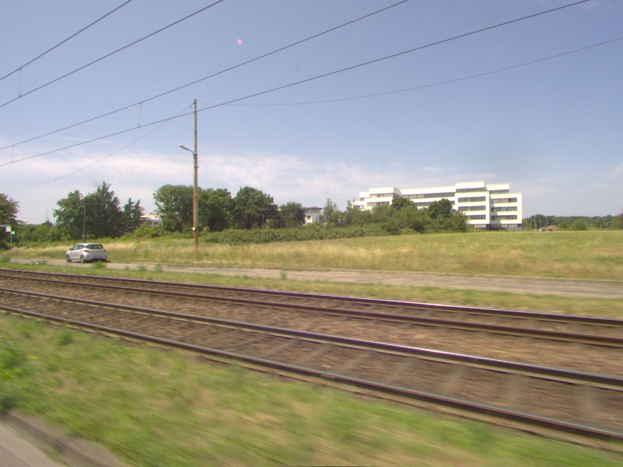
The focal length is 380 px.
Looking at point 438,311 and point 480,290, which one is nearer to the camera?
point 438,311

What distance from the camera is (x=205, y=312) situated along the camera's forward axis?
9.21 m

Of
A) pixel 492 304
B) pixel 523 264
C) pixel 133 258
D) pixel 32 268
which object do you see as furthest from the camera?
pixel 133 258

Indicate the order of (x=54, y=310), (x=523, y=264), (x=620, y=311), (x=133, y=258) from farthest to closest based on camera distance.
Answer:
(x=133, y=258) > (x=523, y=264) > (x=54, y=310) > (x=620, y=311)

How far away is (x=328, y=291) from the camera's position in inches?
459

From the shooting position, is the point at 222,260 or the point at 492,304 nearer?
the point at 492,304

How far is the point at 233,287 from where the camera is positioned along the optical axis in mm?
12713

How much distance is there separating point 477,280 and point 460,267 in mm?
2398

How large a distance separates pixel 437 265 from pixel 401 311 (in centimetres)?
921

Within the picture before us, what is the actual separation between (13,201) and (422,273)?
5805cm

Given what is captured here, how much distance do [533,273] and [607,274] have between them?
96.5 inches

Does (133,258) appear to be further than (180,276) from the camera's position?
Yes

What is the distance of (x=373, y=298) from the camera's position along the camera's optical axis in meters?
10.5

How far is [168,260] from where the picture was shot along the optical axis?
91.4 feet

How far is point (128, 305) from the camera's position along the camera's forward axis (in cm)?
983

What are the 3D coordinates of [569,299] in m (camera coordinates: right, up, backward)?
(6.13, -1.50, -8.73)

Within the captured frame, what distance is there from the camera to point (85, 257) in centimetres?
3021

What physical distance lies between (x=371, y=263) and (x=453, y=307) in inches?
402

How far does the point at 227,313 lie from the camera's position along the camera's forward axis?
352 inches

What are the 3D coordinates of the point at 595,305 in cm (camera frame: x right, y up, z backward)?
(633, -154, -813)

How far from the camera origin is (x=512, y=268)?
15836 millimetres

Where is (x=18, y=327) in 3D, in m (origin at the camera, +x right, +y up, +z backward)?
(-4.74, -1.47, -6.45)

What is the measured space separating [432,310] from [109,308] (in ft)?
26.8
